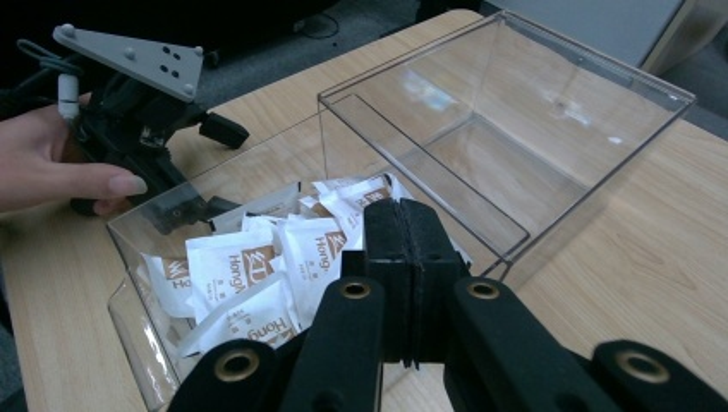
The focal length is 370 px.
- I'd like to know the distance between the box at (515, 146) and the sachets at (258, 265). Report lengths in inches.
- As the crow flies, the box at (515, 146) to the sachets at (258, 265) is 11 in.
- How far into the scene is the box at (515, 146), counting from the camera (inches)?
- The range from the camera to the box at (515, 146) is 14 in.
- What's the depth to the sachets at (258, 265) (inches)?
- The sachets at (258, 265) sits 9 in from the camera.
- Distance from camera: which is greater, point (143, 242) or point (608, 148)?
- Between point (143, 242) and point (608, 148), the one lying at greater depth is point (608, 148).
